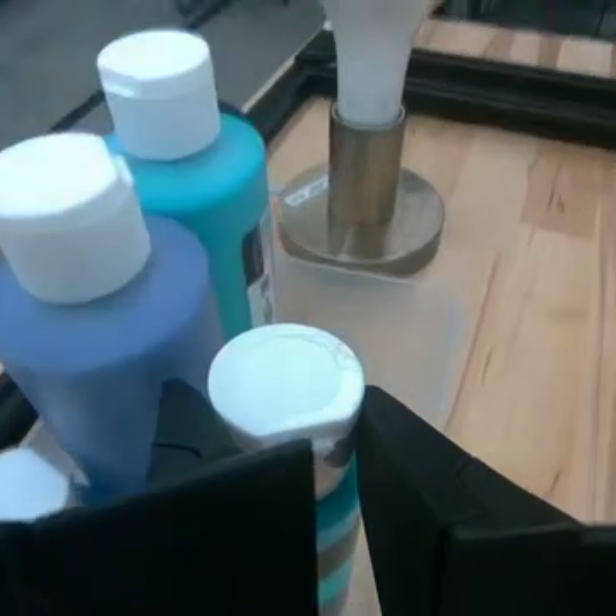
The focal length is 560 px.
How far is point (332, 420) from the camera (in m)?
0.087
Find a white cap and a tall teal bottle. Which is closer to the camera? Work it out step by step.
White cap: at (53, 187), depth ≈ 9.6 cm
Tall teal bottle: at (194, 151), depth ≈ 14.0 cm
Depths: 9.6 < 14.0
Answer: white cap
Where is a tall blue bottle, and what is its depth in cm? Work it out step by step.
Position in the image: (98, 298)
Edges: (5, 366), (192, 234)
Apparent span = √((192 − 5)² + (366 − 234)²) = 229 px
Physical span ≈ 4.7 cm
Depth = focal length × physical span ÷ apparent span = 560 × 4.7 ÷ 229 = 11.5 cm
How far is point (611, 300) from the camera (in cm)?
29.6
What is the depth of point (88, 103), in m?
2.121
